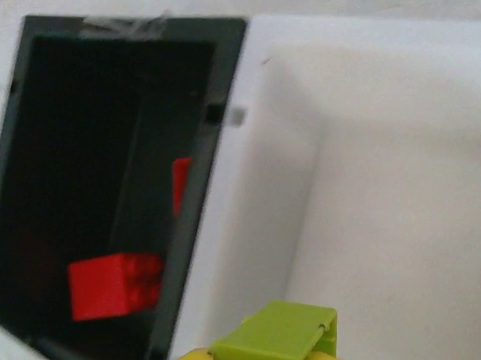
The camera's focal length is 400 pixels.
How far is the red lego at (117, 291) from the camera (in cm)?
21.7
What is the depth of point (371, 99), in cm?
15.7
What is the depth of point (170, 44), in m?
0.152
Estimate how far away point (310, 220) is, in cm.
20.1
